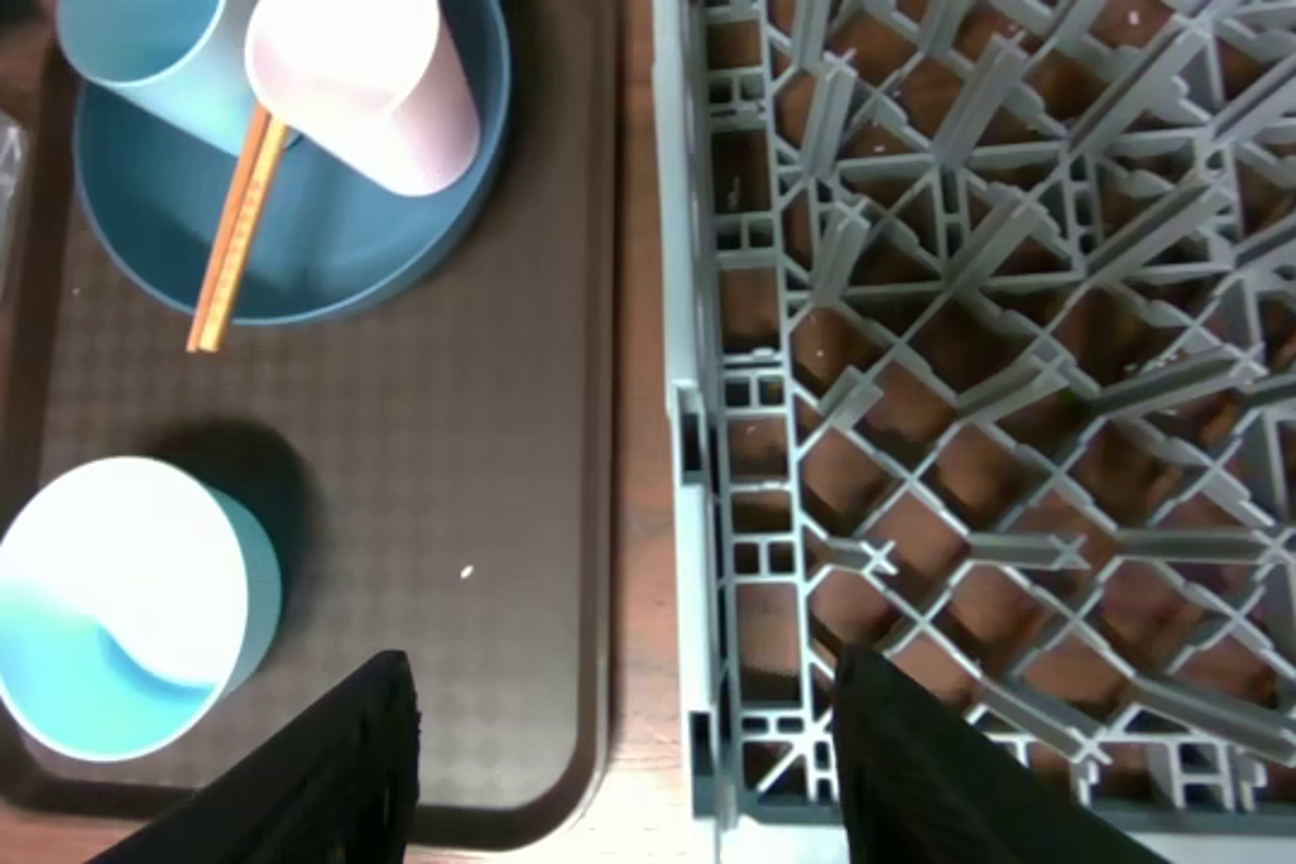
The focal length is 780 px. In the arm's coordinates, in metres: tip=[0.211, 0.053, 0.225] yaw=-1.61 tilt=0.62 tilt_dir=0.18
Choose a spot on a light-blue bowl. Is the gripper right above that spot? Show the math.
Light-blue bowl: at (351, 241)
Going straight down, the gripper lands at: (680, 626)
Offset right in the image ≈ -0.160 m
Offset up in the image ≈ 0.167 m
Image right, in the arm's axes = (cos(yaw), sin(yaw)) = (cos(-1.61), sin(-1.61)) = (-0.039, -0.999)
Image up, in the arm's axes = (-sin(yaw), cos(yaw)) = (0.999, -0.039)
Move = offset right · image right + offset up · image up = -0.160 · (-0.039, -0.999) + 0.167 · (0.999, -0.039) = (0.173, 0.153) m
Goal = tip + move = (0.211, 0.053) + (0.173, 0.153) = (0.384, 0.206) m
Distance to move = √(0.173² + 0.153²) = 0.231 m
Lined up (within 0.02 m)? 0.231 ≥ 0.02, so no
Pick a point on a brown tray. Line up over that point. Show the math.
Brown tray: at (399, 423)
Going straight down, the gripper lands at: (680, 626)
Offset right in the image ≈ -0.132 m
Offset up in the image ≈ 0.080 m
Image right, in the arm's axes = (cos(yaw), sin(yaw)) = (cos(-1.61), sin(-1.61)) = (-0.039, -0.999)
Image up, in the arm's axes = (-sin(yaw), cos(yaw)) = (0.999, -0.039)
Move = offset right · image right + offset up · image up = -0.132 · (-0.039, -0.999) + 0.080 · (0.999, -0.039) = (0.085, 0.129) m
Goal = tip + move = (0.211, 0.053) + (0.085, 0.129) = (0.296, 0.182) m
Distance to move = √(0.085² + 0.129²) = 0.154 m
Already lined up (within 0.02 m)? 0.154 ≥ 0.02, so no
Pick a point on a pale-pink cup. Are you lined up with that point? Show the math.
Pale-pink cup: at (356, 73)
Going straight down, the gripper lands at: (680, 626)
Offset right in the image ≈ -0.128 m
Offset up in the image ≈ 0.209 m
Image right, in the arm's axes = (cos(yaw), sin(yaw)) = (cos(-1.61), sin(-1.61)) = (-0.039, -0.999)
Image up, in the arm's axes = (-sin(yaw), cos(yaw)) = (0.999, -0.039)
Move = offset right · image right + offset up · image up = -0.128 · (-0.039, -0.999) + 0.209 · (0.999, -0.039) = (0.214, 0.120) m
Goal = tip + move = (0.211, 0.053) + (0.214, 0.120) = (0.425, 0.173) m
Distance to move = √(0.214² + 0.120²) = 0.245 m
Lined up (within 0.02 m)? 0.245 ≥ 0.02, so no
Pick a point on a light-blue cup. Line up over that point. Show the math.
Light-blue cup: at (130, 589)
Going straight down, the gripper lands at: (680, 626)
Offset right in the image ≈ -0.259 m
Offset up in the image ≈ 0.004 m
Image right, in the arm's axes = (cos(yaw), sin(yaw)) = (cos(-1.61), sin(-1.61)) = (-0.039, -0.999)
Image up, in the arm's axes = (-sin(yaw), cos(yaw)) = (0.999, -0.039)
Move = offset right · image right + offset up · image up = -0.259 · (-0.039, -0.999) + 0.004 · (0.999, -0.039) = (0.014, 0.259) m
Goal = tip + move = (0.211, 0.053) + (0.014, 0.259) = (0.225, 0.312) m
Distance to move = √(0.014² + 0.259²) = 0.259 m
Already lined up (within 0.02 m)? 0.259 ≥ 0.02, so no
